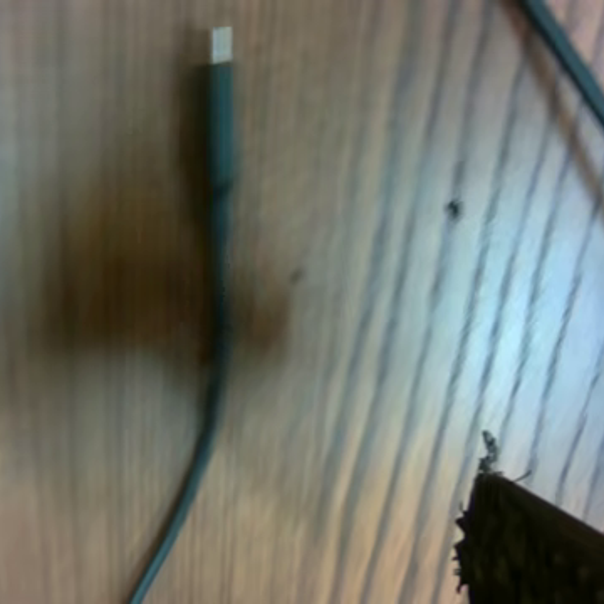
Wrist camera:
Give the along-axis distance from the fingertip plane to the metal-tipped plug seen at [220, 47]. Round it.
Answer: 2 inches
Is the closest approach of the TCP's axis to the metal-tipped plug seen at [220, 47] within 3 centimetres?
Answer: nope
